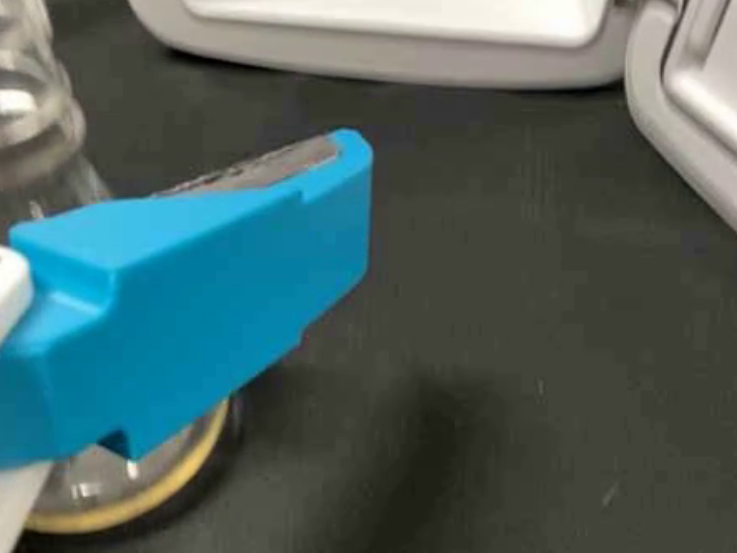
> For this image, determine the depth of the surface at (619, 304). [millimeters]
272 millimeters
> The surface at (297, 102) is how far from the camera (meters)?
0.365 meters
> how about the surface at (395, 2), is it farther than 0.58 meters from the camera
nope
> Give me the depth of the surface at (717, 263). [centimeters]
28.9 centimeters
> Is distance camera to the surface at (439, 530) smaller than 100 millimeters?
nope
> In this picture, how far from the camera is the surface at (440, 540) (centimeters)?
20.5 centimeters
